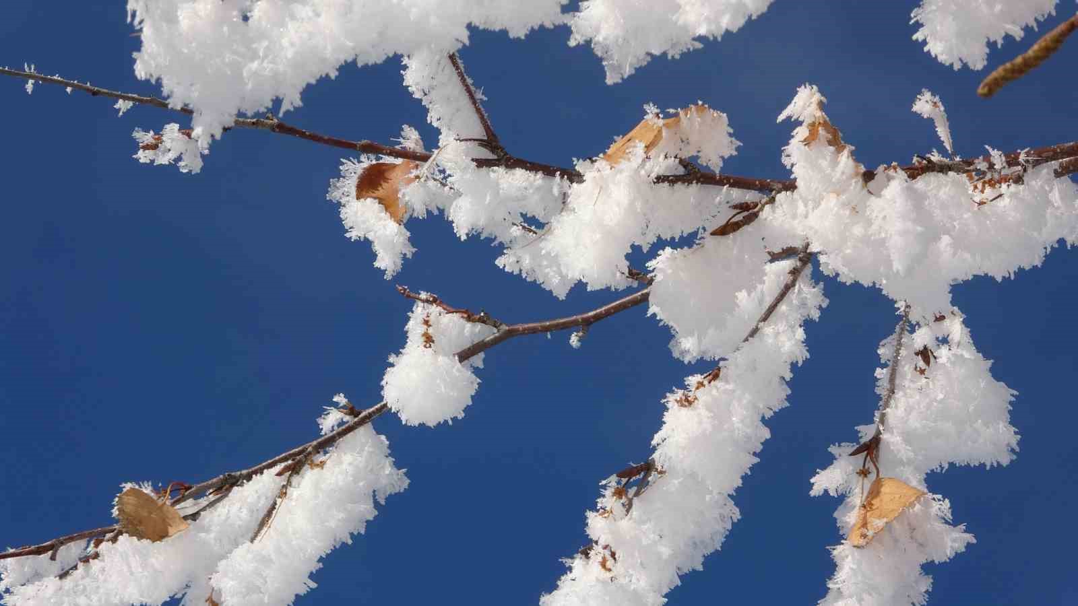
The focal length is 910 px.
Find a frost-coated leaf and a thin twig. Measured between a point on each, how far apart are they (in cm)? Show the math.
Frost-coated leaf: pixel (882, 508), depth ≈ 34.7 cm
Thin twig: pixel (554, 324), depth ≈ 36.9 cm
Gap across the image ≈ 14.3 cm
Depth gap = 36.9 − 34.7 = 2.2 cm
Total distance = √(gap across the image² + depth gap²) = √(14.3² + 2.2²) = 14.5 cm
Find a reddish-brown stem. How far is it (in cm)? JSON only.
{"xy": [450, 308], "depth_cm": 36.4}
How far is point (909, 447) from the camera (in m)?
0.381
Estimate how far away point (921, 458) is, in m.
0.382
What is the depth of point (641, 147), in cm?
27.1
